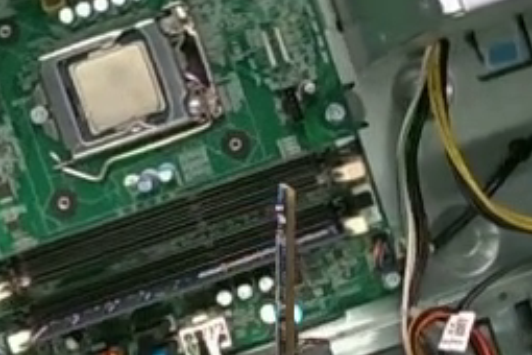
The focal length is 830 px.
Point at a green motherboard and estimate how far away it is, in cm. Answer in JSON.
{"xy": [23, 67], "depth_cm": 34.4}
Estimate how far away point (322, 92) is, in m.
0.34
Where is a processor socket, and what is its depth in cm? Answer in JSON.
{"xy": [132, 84], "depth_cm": 33.8}
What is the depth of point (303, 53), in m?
0.35
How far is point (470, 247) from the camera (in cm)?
35.6
